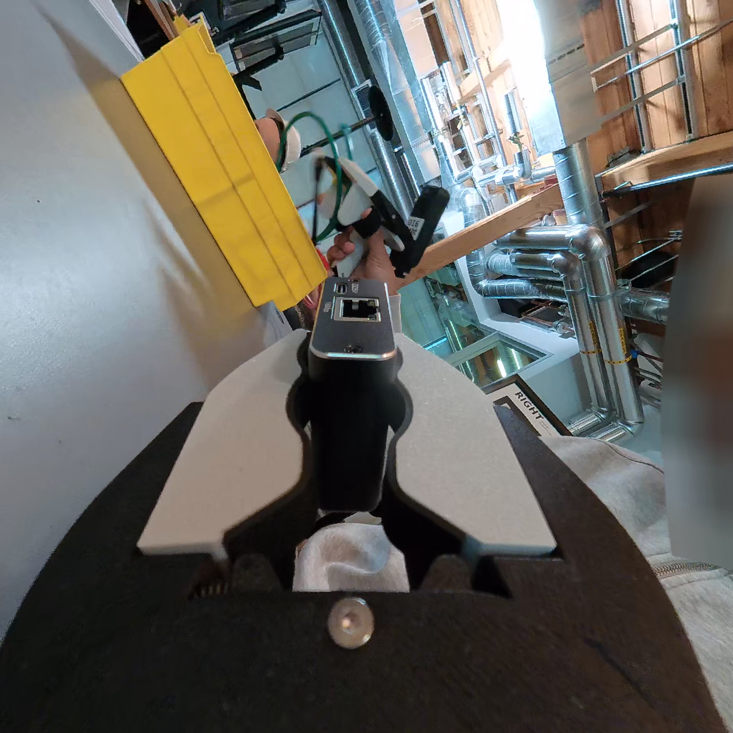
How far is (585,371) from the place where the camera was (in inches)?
124.01

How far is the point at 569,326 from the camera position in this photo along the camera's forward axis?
3552mm

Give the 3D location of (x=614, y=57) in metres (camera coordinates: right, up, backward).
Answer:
(1.514, 1.899, -2.356)

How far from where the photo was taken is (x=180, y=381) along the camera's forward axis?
193 mm

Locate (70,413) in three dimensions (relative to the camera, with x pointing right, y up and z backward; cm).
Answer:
(-9.0, -1.4, -11.4)

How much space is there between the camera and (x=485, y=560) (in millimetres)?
63

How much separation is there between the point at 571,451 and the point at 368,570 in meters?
0.241

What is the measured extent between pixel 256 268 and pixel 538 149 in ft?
9.595

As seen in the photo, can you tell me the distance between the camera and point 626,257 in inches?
131.15

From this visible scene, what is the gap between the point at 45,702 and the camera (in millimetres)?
46

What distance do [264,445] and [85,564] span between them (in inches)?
1.36

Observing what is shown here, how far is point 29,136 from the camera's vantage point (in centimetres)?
16.6

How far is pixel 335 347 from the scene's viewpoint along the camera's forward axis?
96 millimetres

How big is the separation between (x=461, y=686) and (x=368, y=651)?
0.011 meters

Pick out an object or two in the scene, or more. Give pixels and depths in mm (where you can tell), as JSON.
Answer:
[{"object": "bin", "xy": [217, 183], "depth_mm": 420}, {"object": "green cord", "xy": [337, 166]}, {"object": "black switch", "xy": [353, 424], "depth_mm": 105}]
